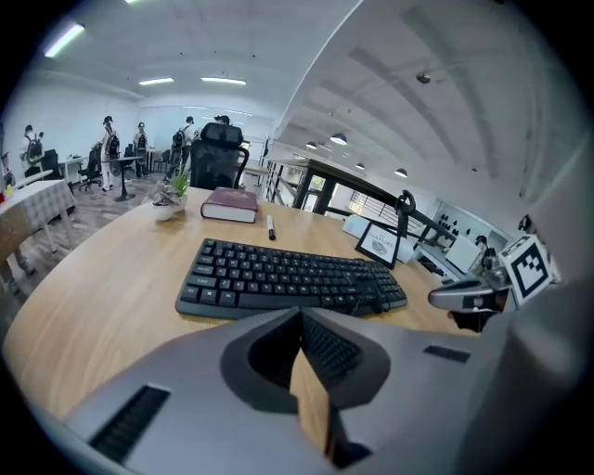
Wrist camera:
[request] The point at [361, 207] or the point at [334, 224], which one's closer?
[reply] the point at [334, 224]
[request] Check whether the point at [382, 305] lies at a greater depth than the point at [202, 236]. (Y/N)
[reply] N
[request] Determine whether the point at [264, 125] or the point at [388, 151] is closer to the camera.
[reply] the point at [264, 125]
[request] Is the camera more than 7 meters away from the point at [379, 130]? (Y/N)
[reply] N
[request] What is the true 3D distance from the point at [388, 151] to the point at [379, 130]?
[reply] 1.51 meters
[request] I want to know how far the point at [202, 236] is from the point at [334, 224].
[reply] 0.55 meters
